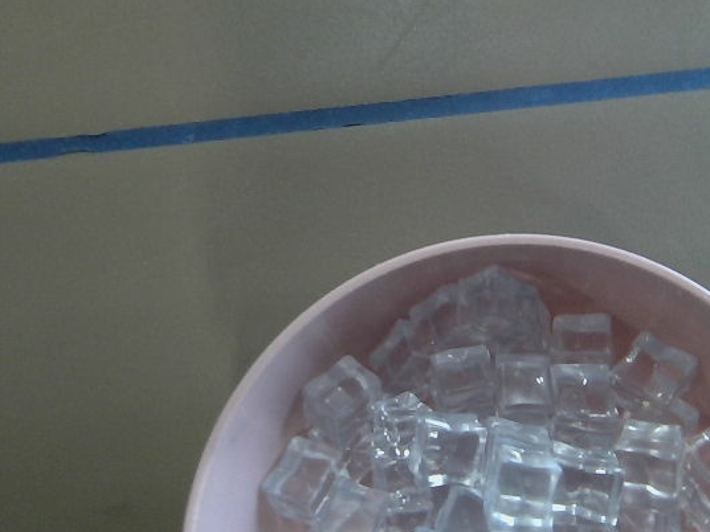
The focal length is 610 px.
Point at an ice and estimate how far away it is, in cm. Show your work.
Pixel: (297, 487)
Opposite edges: (280, 512), (323, 443)
Span in pixels = √((323 − 280)² + (512 − 443)²) = 81 px
Actual span ≈ 2.9 cm
Depth = focal length × actual span / span in pixels = 610 × 2.9 / 81 = 21.8 cm
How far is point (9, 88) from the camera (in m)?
0.298
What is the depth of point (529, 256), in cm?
20.0
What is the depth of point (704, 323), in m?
0.198
